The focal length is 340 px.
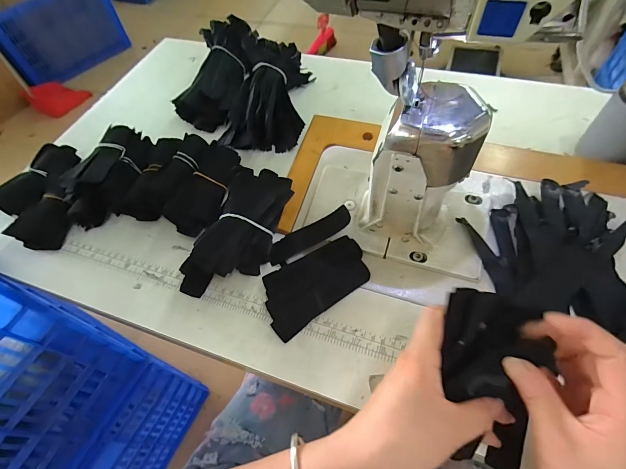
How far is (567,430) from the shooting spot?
0.213 m

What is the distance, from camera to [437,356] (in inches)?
9.82

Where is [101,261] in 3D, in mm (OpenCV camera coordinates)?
(-259, 33, 411)

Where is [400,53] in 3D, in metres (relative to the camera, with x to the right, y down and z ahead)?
(0.052, -0.108, 0.199)

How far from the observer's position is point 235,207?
1.165ft

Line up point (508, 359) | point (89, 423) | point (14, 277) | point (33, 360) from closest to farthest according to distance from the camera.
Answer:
point (508, 359), point (14, 277), point (33, 360), point (89, 423)

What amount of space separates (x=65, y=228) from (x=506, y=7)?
0.499m

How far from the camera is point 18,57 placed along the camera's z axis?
1584 millimetres

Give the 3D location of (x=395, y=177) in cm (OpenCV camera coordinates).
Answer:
(6.6, -4.6, 26.8)

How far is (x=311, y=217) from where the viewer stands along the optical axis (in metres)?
0.404

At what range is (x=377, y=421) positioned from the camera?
23.1cm

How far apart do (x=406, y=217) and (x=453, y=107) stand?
0.116 metres

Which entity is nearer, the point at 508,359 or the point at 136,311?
the point at 508,359

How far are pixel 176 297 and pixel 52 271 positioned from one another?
0.176 m

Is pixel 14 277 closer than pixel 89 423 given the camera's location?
Yes

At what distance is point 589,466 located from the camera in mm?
200

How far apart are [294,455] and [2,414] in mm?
472

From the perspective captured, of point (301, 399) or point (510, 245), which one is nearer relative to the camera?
point (510, 245)

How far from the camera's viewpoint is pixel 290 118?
47.6 cm

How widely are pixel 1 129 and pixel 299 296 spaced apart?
6.480 ft

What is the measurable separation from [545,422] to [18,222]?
0.571m

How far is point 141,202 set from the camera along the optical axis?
0.431 metres

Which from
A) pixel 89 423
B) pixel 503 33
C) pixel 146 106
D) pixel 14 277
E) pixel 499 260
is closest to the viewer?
pixel 503 33
